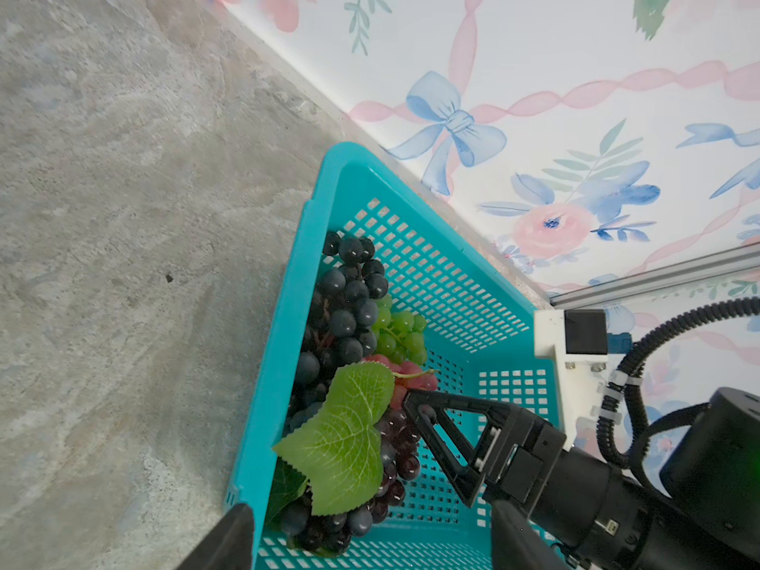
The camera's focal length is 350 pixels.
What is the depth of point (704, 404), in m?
0.180
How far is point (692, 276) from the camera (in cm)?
60.7
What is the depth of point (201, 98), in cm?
27.2
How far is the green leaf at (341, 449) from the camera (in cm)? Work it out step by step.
Real size ≈ 6.6 cm
Opposite edges: (311, 485), (393, 387)
Apparent size = √((393 − 311)² + (485 − 387)²) = 128 px
Depth = focal length × real size / apparent size = 350 × 6.6 / 128 = 18.0 cm
